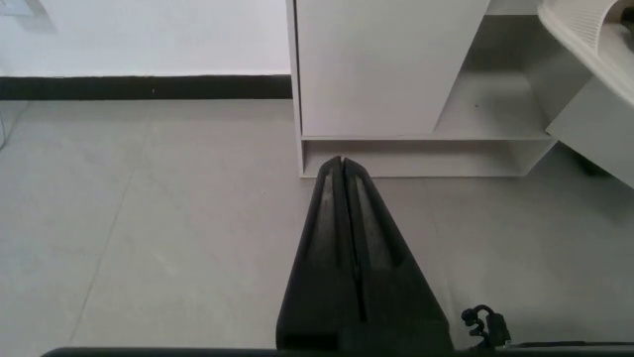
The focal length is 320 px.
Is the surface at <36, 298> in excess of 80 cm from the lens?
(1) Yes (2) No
2
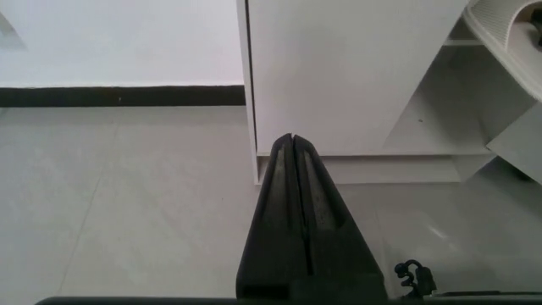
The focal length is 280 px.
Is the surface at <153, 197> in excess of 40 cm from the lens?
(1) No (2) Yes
2
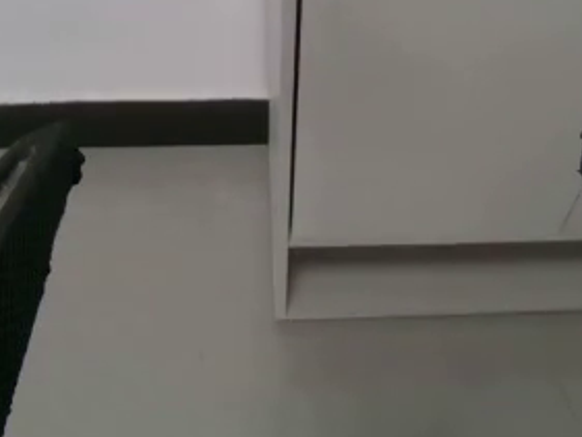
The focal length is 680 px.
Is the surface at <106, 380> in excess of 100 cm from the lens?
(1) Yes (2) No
2
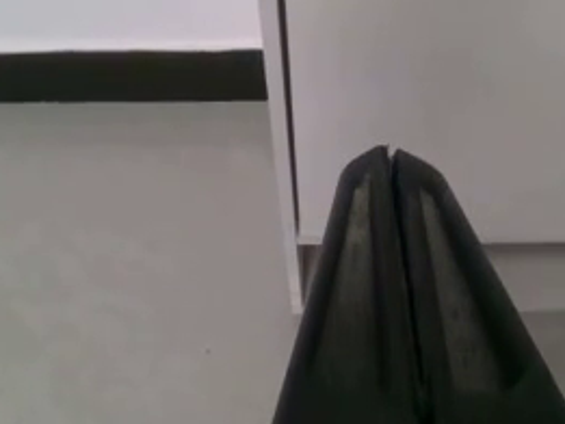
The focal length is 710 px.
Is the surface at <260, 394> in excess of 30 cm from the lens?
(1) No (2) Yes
2
